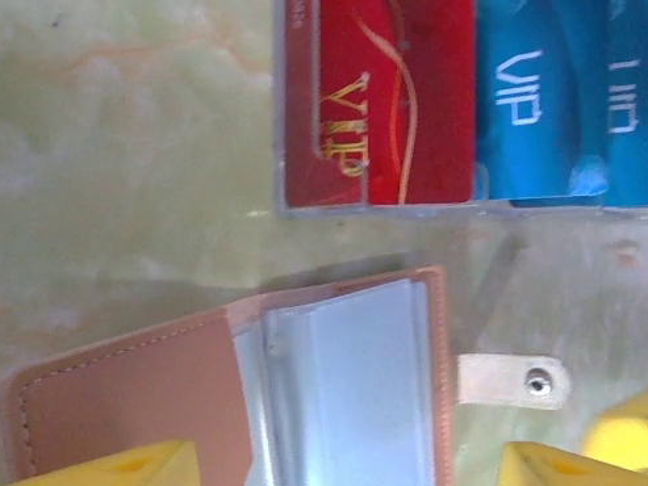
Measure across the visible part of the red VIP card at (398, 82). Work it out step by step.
Real span ~ 5.3 cm
Endpoints: (285, 82), (473, 82)
Apparent span = 473 - 285 = 188 px
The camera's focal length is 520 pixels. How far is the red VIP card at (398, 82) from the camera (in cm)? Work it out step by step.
Depth = focal length * real span / apparent span = 520 * 5.3 / 188 = 14.7 cm
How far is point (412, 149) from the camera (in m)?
0.142
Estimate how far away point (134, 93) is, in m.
0.124
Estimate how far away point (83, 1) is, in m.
0.115
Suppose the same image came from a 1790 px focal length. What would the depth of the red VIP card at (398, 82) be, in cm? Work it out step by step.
Depth = focal length * real span / apparent span = 1790 * 5.3 / 188 = 50.5 cm
